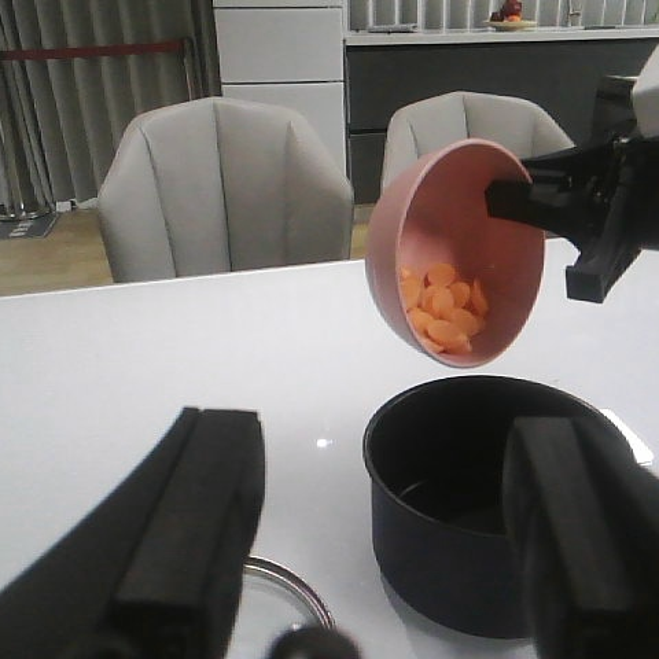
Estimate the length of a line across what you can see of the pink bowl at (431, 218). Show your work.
Real size ≈ 12.6 cm
Edges: (429, 154), (483, 363)
Apparent size = √((483 - 429)² + (363 - 154)²) = 216 px
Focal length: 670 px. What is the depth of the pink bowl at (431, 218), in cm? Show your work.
Distance from the camera = focal length × real size / apparent size = 670 × 12.6 / 216 = 39.1 cm
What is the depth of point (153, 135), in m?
1.273
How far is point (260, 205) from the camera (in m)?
1.350
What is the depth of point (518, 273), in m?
0.432
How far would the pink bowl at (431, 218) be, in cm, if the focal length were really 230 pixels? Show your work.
Distance from the camera = focal length × real size / apparent size = 230 × 12.6 / 216 = 13.4 cm
